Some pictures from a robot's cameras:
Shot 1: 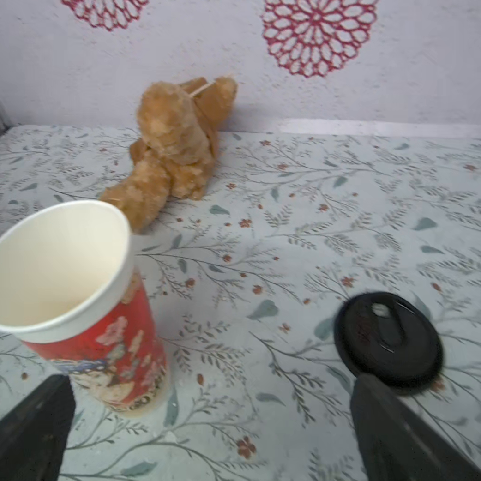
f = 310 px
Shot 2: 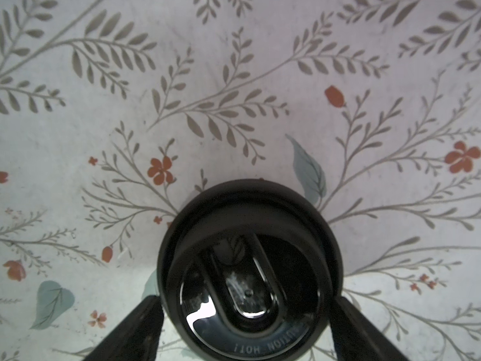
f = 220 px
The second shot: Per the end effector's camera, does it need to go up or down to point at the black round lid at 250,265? Go up.
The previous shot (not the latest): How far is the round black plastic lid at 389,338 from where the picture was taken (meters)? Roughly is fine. Looks like 0.28 m.
